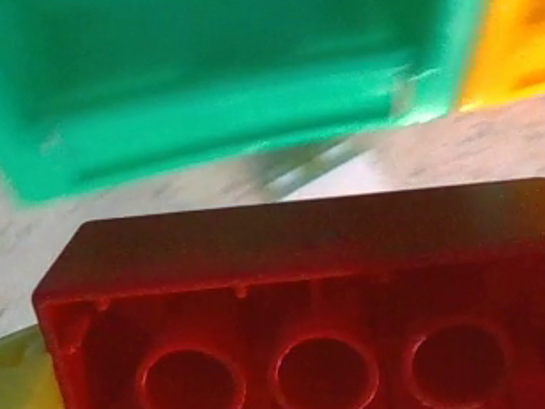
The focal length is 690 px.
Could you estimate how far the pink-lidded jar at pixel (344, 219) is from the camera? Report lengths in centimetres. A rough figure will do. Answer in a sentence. No pink-lidded jar in view, so I can't say.
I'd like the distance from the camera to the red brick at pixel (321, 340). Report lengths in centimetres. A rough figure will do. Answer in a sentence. It's 8 centimetres away.
